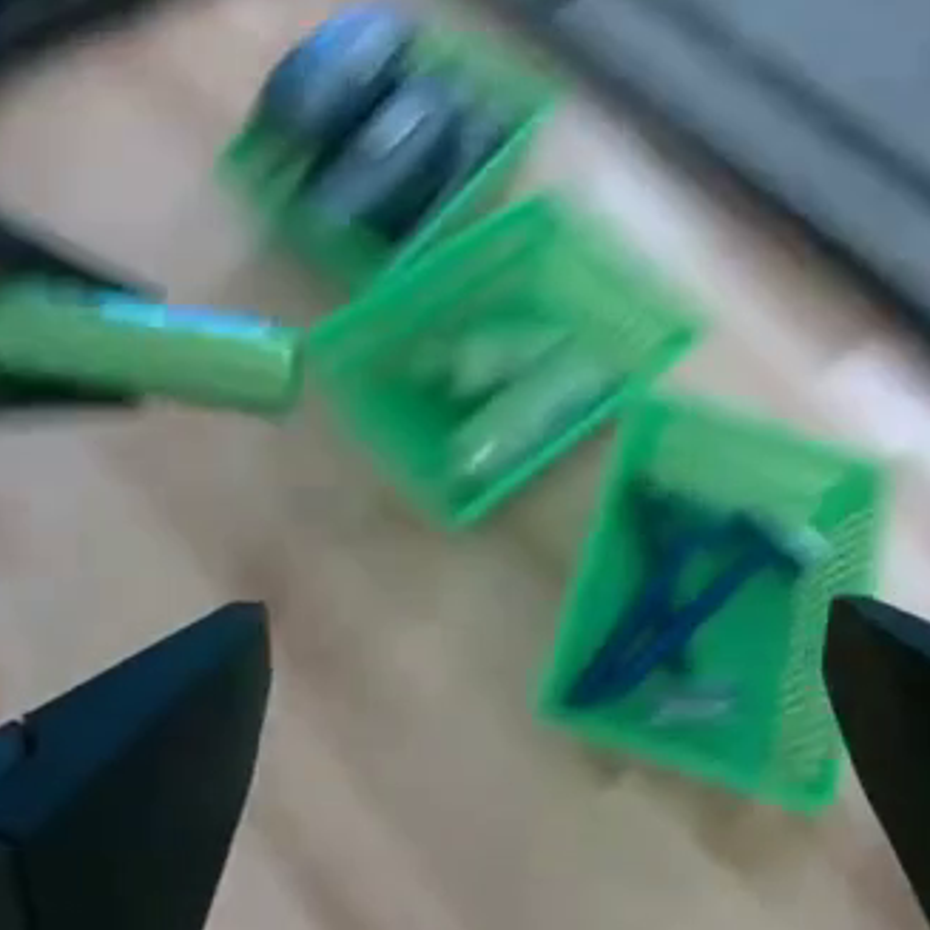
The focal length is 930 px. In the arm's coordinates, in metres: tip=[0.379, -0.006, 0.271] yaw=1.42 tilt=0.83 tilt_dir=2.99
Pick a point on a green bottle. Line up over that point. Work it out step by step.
Green bottle: pixel (92, 339)
Spot straight below the gripper: (509, 864)
Offset right in the picture: about -0.104 m
Offset up in the picture: about 0.101 m
Picture right, in the arm's axes = (cos(yaw), sin(yaw)) = (cos(1.42), sin(1.42)) = (0.150, 0.989)
Picture up, in the arm's axes = (-sin(yaw), cos(yaw)) = (-0.989, 0.150)
Move = offset right * picture right + offset up * picture up = -0.104 * (0.150, 0.989) + 0.101 * (-0.989, 0.150) = (-0.115, -0.088) m
New position = tip + move = (0.379, -0.006) + (-0.115, -0.088) = (0.264, -0.094) m
Length of the move = sqrt((-0.115)^2 + (-0.088)^2) = 0.145 m
Lined up before moving (within 0.02 m)? 0.145 >= 0.02, so no
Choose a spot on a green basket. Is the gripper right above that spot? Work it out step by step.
Green basket: pixel (533, 268)
Spot straight below the gripper: (509, 864)
Offset right in the picture: about 0.016 m
Offset up in the picture: about 0.283 m
Picture right, in the arm's axes = (cos(yaw), sin(yaw)) = (cos(1.42), sin(1.42)) = (0.150, 0.989)
Picture up, in the arm's axes = (-sin(yaw), cos(yaw)) = (-0.989, 0.150)
Move = offset right * picture right + offset up * picture up = 0.016 * (0.150, 0.989) + 0.283 * (-0.989, 0.150) = (-0.277, 0.058) m
New position = tip + move = (0.379, -0.006) + (-0.277, 0.058) = (0.102, 0.052) m
Length of the move = sqrt((-0.277)^2 + 0.058^2) = 0.283 m
Lined up (within 0.02 m)? 0.283 >= 0.02, so no
